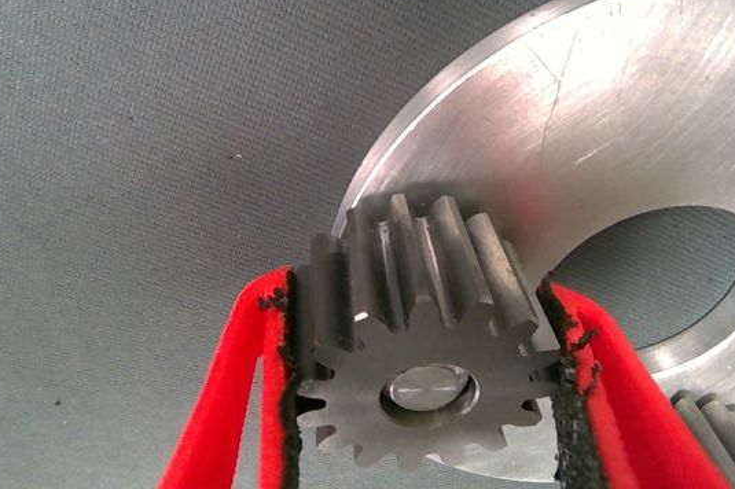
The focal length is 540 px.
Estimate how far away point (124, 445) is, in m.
0.146
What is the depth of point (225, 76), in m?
0.092
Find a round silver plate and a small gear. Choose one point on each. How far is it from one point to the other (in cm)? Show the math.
Round silver plate: pixel (634, 96), depth ≈ 9.0 cm
Small gear: pixel (426, 344), depth ≈ 7.6 cm
Difference in the image plane ≈ 5.2 cm
Depth difference = 9.0 - 7.6 = 1.4 cm
Straight-line distance = √(difference in the image plane² + depth difference²) = √(5.2² + 1.4²) = 5.4 cm
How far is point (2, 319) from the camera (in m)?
0.120
